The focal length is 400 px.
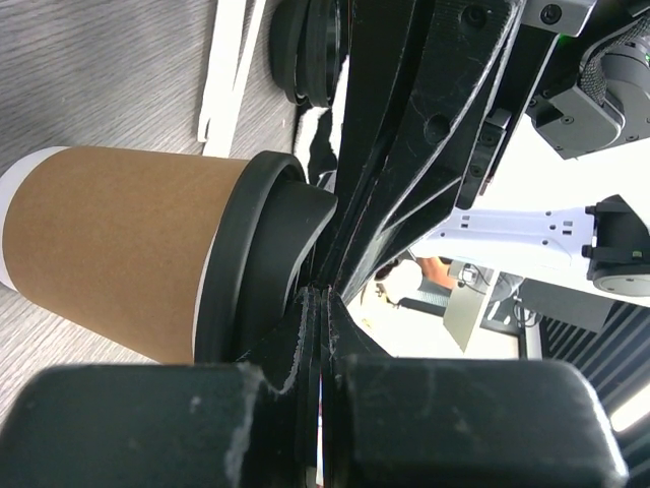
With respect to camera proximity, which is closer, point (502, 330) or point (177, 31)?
point (177, 31)

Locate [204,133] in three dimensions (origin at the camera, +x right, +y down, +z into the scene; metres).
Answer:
(-0.075, -0.070, 0.247)

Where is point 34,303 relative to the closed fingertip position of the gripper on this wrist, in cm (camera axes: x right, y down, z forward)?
(-11.4, 0.5, 1.0)

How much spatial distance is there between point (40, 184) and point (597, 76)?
248 millimetres

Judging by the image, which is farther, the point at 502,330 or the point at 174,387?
the point at 502,330

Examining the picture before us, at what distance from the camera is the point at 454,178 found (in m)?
0.168

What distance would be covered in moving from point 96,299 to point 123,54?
112mm

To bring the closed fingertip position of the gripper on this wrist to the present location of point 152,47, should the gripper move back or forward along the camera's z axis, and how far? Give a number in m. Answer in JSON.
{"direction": "forward", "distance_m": 0.039}

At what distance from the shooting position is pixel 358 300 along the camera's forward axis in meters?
1.004

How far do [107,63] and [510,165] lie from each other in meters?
0.672

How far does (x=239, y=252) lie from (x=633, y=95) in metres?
0.215

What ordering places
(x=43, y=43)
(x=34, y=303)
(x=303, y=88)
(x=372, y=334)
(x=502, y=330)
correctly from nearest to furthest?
1. (x=43, y=43)
2. (x=34, y=303)
3. (x=303, y=88)
4. (x=372, y=334)
5. (x=502, y=330)

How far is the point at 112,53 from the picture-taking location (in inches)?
6.54

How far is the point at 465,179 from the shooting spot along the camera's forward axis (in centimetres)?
17.7

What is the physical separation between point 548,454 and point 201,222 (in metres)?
0.102

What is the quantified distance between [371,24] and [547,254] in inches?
14.72

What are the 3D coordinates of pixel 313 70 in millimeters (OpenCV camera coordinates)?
(-10, -132, 299)

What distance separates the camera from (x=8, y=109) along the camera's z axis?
0.430 ft

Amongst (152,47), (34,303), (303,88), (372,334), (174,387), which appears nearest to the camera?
(174,387)

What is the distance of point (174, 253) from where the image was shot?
113 mm

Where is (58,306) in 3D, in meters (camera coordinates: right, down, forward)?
(-0.093, 0.021, 0.137)

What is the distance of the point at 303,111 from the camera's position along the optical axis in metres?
0.403

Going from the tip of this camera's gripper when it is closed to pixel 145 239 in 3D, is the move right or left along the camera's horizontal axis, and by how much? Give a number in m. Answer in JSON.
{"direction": "left", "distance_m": 0.049}

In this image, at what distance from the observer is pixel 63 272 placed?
0.413 ft

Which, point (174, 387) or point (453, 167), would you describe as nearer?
point (174, 387)

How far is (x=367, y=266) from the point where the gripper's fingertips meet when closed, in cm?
2.5

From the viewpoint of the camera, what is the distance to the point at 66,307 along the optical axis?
13.4 cm
